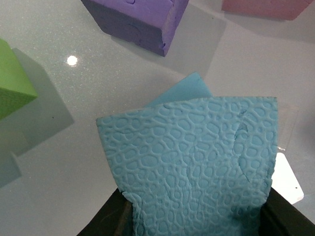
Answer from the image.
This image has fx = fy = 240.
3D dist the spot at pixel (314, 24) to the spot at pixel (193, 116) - 196mm
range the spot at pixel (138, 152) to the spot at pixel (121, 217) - 20mm
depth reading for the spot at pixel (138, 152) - 75mm
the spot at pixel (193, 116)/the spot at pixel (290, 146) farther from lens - The spot at pixel (290, 146)
